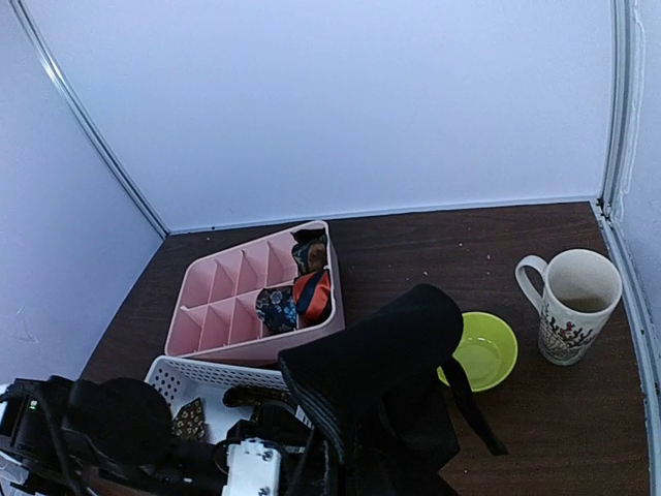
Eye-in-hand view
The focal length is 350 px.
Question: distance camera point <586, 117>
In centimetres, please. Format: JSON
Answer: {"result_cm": 48.1}

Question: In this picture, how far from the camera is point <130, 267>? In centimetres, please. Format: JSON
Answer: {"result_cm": 91.8}

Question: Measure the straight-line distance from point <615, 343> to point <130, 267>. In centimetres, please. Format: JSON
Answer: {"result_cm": 114.3}

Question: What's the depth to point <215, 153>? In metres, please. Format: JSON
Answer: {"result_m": 0.769}

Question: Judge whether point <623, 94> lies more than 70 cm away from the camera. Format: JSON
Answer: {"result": false}

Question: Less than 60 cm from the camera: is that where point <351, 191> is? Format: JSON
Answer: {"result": false}

